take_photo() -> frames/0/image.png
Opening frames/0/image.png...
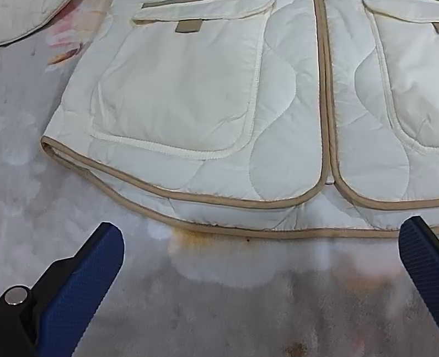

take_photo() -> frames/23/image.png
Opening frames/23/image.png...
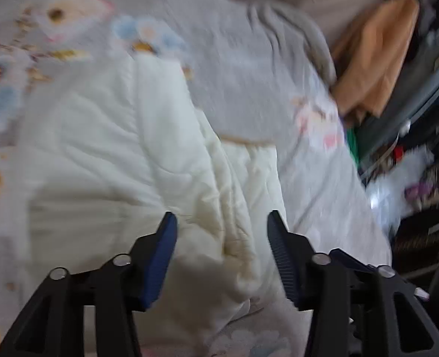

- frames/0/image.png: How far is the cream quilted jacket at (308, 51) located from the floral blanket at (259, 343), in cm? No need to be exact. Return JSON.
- {"answer_cm": 24}
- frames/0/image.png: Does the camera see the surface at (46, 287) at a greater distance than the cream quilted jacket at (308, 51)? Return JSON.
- {"answer": false}
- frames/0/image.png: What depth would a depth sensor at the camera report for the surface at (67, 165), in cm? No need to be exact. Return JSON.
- {"answer_cm": 30}
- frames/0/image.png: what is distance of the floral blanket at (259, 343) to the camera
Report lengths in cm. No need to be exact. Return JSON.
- {"answer_cm": 21}
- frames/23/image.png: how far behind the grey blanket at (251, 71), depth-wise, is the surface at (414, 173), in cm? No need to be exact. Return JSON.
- {"answer_cm": 235}
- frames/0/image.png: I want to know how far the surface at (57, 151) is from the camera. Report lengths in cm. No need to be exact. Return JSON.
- {"answer_cm": 30}
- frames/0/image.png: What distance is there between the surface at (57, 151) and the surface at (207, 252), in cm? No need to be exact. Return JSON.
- {"answer_cm": 18}
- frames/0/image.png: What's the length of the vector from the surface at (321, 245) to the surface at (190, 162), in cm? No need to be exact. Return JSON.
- {"answer_cm": 12}
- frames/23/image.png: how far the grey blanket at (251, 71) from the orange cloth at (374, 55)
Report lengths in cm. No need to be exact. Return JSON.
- {"answer_cm": 44}
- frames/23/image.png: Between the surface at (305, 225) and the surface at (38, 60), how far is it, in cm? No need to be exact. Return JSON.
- {"answer_cm": 57}
